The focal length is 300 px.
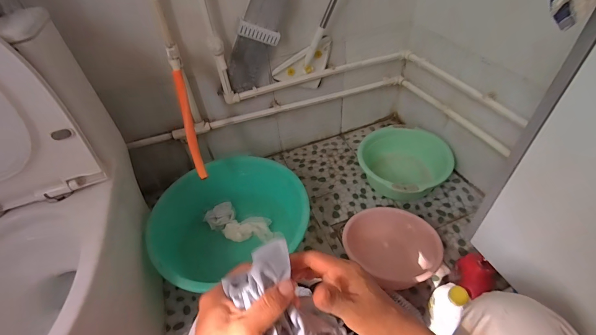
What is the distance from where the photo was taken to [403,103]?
1.214 meters

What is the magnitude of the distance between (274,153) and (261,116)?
0.186 m

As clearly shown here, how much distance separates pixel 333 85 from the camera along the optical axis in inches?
43.44

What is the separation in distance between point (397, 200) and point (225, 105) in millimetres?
679

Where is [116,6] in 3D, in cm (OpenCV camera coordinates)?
(-52.2, -46.1, 85.7)

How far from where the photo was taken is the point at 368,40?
104.4 cm

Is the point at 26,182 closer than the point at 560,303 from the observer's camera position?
No

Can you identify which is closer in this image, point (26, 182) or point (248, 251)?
point (26, 182)

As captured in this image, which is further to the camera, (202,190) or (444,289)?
(202,190)

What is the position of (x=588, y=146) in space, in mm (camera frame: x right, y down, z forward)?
(316, -23, 326)

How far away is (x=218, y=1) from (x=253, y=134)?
0.467 m

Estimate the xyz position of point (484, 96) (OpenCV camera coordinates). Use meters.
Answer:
(0.543, -0.207, 0.868)

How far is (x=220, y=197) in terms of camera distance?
1.034m

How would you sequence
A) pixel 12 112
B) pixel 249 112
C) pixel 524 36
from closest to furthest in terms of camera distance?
1. pixel 12 112
2. pixel 524 36
3. pixel 249 112

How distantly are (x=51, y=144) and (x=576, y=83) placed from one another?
0.849 metres

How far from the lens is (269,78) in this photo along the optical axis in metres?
1.009

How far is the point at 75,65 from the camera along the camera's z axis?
0.684 metres

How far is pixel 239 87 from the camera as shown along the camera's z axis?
3.180 ft

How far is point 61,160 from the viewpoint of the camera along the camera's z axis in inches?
24.83

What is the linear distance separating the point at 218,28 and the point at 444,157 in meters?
0.791

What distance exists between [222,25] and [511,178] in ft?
2.576

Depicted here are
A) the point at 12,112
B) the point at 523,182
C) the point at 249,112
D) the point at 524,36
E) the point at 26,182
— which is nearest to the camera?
the point at 523,182

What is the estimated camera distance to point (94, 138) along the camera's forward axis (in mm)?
685
